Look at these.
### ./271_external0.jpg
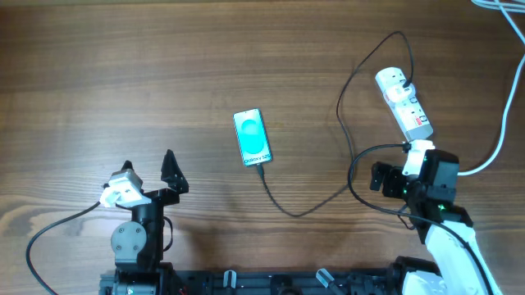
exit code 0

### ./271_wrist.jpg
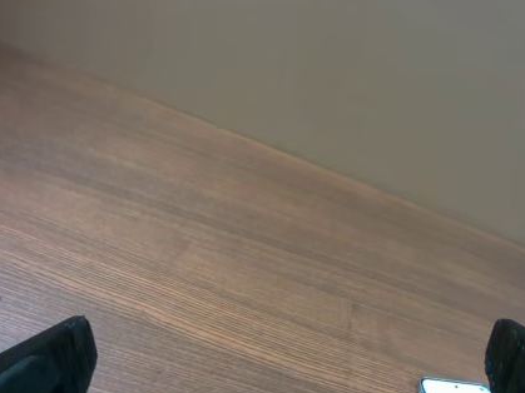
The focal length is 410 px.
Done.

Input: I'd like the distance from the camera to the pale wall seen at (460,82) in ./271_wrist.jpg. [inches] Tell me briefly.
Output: 21.1in.
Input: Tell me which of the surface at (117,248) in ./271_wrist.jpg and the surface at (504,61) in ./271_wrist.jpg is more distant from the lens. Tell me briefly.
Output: The surface at (504,61) in ./271_wrist.jpg is further away.
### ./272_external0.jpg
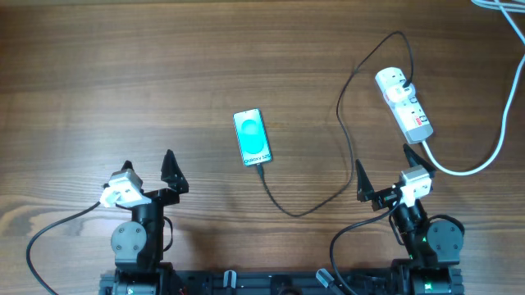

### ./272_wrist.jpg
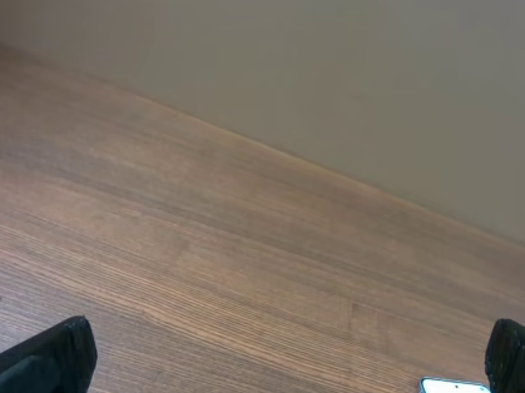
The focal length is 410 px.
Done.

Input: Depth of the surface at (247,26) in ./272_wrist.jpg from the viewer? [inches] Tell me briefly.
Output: Approximately 22.1in.
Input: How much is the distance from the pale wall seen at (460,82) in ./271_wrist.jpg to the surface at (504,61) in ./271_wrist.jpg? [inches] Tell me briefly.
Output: Best guess: 2.3in.
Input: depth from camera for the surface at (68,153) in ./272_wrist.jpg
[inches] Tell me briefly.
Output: 17.8in or so.
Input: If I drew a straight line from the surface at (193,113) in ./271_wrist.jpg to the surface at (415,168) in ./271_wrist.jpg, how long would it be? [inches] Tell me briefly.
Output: My estimate is 13.8in.
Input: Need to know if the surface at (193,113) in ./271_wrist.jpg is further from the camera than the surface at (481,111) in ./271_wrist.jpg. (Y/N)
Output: Y
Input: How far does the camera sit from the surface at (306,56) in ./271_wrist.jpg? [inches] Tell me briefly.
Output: 22.2in.
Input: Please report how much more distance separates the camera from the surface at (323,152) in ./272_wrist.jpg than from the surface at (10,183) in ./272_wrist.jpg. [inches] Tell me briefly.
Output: That's about 9.4in.
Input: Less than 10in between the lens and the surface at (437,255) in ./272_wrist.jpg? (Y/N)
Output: N
